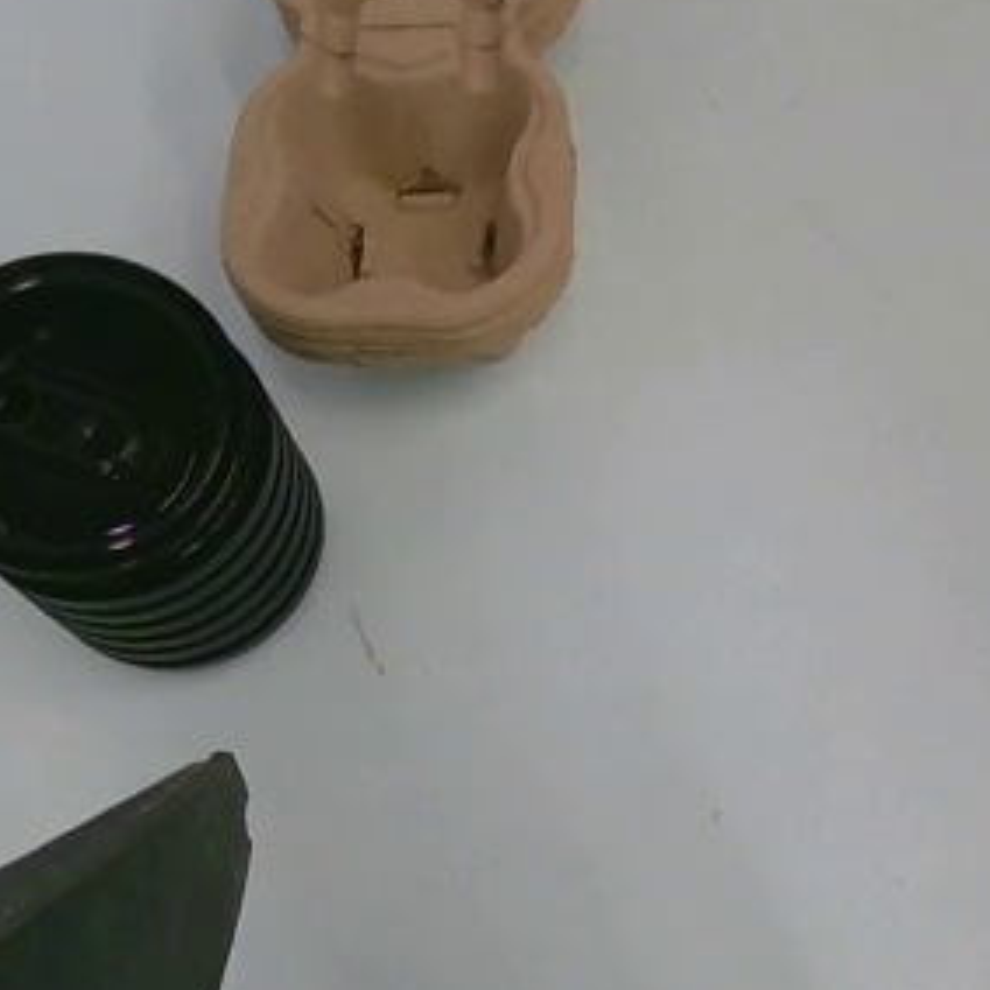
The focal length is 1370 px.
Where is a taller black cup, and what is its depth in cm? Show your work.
Pixel: (85, 428)
Edge pixels: (0, 573), (230, 343)
Size in pixels = sqrt((230 - 0)^2 + (573 - 343)^2) = 325 px
True size: about 8.5 cm
Depth = focal length * true size / size in pixels = 1370 * 8.5 / 325 = 35.8 cm
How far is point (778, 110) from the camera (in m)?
0.484
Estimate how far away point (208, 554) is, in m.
0.364
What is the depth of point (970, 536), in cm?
42.6
